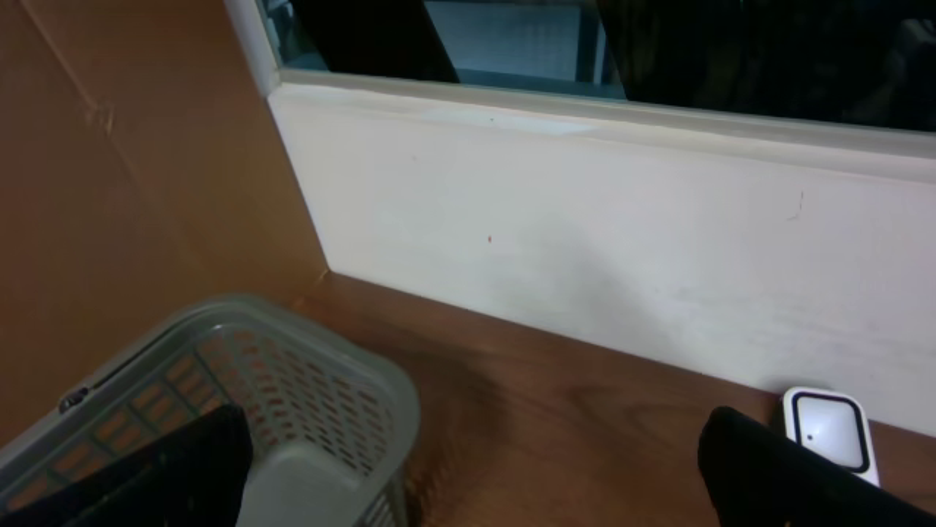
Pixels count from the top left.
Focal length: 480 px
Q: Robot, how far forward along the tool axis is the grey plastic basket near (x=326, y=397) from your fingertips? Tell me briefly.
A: Still 12.5 inches.
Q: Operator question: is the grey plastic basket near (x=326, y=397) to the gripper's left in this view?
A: yep
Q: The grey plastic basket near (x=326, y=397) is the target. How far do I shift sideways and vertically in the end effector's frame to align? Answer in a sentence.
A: You'd move 6.1 inches left and 10.9 inches down.
